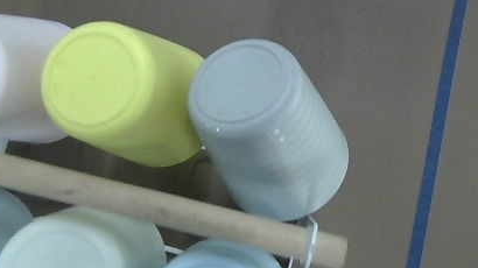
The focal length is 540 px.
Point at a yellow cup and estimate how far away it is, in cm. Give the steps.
Location: (114, 80)
Endpoints: (107, 150), (147, 33)
Span in the image = sqrt((147 - 107)^2 + (150 - 33)^2) = 124 px
Physical span ≈ 5.9 cm
Depth = focal length * physical span / span in the image = 540 * 5.9 / 124 = 25.7 cm
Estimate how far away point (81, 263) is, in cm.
23.7
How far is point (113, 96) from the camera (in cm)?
24.7
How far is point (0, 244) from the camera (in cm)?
25.1
